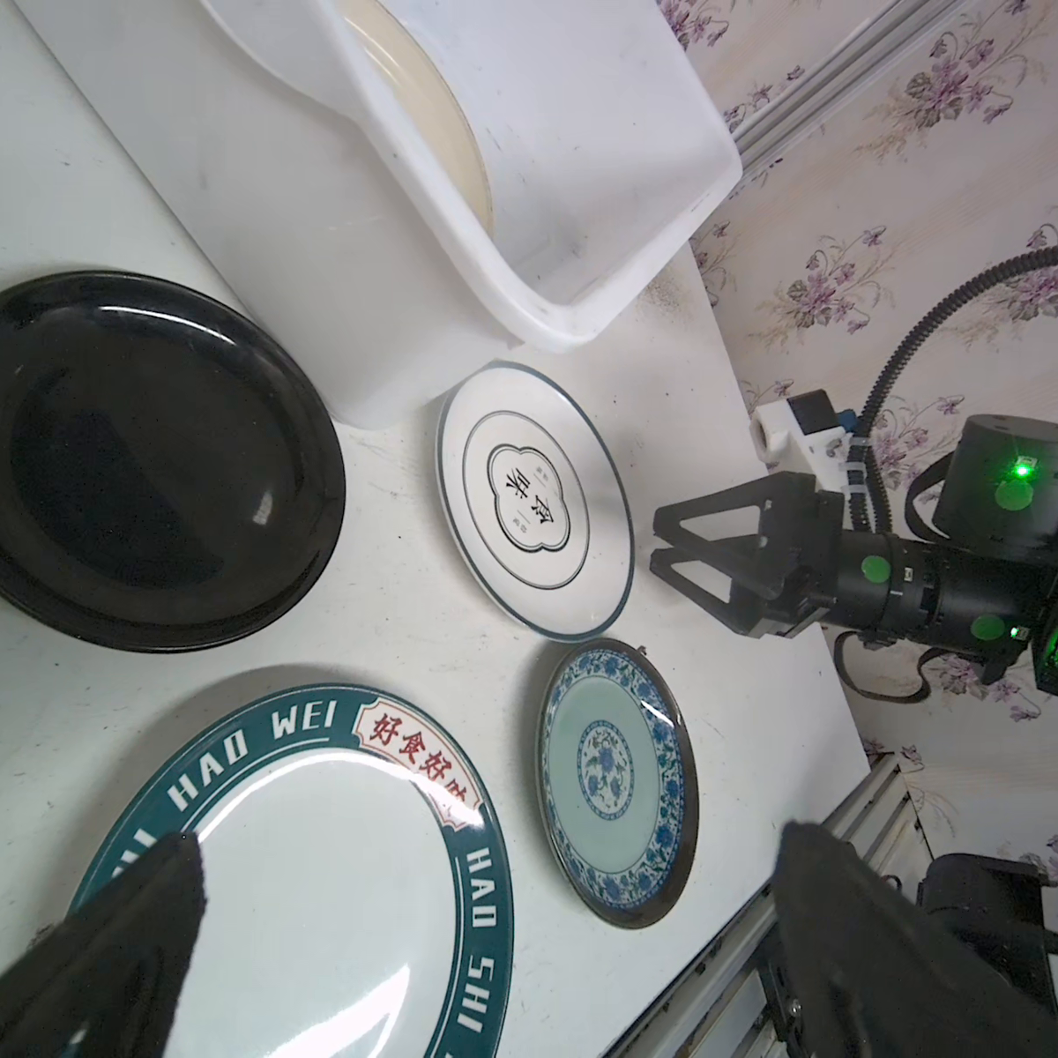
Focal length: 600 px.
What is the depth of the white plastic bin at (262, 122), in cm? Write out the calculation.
Real size ≈ 14.5 cm
Edges: (378, 69), (378, 426)
Size in pixels = 426 − 69 = 357 px
Distance from the camera = focal length × real size / size in pixels = 600 × 14.5 / 357 = 24.4 cm
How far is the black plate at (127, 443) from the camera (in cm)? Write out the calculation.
Real size ≈ 14.4 cm
Edges: (48, 624), (211, 299)
Size in pixels = √((211 − 48)² + (624 − 299)²) = 364 px
Distance from the camera = focal length × real size / size in pixels = 600 × 14.4 / 364 = 23.7 cm
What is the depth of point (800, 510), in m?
0.33
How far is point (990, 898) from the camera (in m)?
0.38
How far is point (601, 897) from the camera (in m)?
0.33
